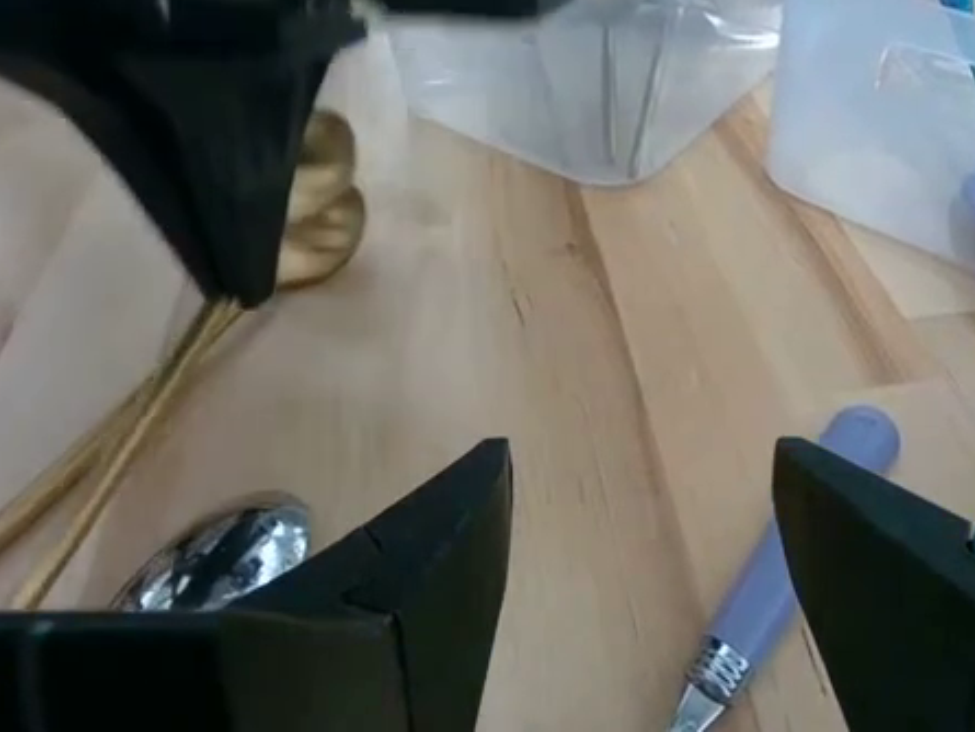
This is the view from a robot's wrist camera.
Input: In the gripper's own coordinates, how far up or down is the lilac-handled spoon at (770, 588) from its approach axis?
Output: Down: 2.1 in.
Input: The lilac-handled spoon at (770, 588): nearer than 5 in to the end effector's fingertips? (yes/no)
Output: Yes.
